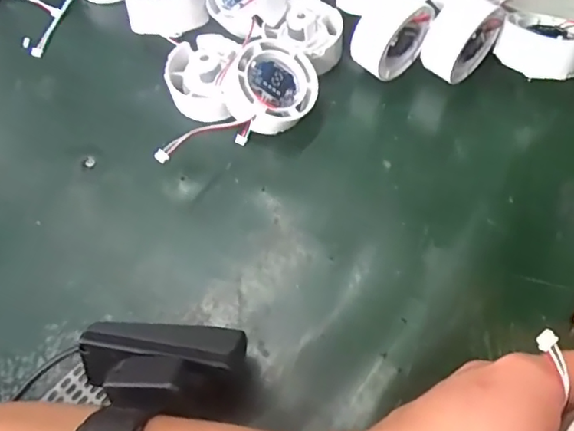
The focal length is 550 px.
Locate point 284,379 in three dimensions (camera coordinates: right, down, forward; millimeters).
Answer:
(-1, 81, 283)

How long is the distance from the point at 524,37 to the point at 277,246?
0.649 ft

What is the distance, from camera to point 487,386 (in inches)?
8.20

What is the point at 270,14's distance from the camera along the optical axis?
1.189ft

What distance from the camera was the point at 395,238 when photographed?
312 millimetres

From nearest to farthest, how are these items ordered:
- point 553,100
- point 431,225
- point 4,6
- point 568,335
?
point 568,335 < point 431,225 < point 553,100 < point 4,6

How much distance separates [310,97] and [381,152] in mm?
56

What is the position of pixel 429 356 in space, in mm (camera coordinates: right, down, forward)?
(70, 69, 276)

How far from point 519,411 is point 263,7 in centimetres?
27.7

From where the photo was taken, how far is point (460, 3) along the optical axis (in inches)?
12.71

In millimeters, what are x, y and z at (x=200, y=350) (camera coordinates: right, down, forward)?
(-38, 59, 251)

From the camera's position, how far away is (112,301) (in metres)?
0.316

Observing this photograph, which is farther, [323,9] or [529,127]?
[323,9]

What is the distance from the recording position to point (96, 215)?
0.342m

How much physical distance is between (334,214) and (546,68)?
15.9 cm

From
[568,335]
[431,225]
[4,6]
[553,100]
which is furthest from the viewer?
[4,6]

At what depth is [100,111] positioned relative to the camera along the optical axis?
1.237ft

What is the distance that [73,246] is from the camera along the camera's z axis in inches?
13.21

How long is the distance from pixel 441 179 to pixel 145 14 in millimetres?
230

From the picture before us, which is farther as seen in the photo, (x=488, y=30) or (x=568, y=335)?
(x=488, y=30)

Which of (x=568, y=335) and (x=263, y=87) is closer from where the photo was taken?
(x=568, y=335)

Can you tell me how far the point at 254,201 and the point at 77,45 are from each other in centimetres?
20.0

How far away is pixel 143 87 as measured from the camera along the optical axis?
381 mm
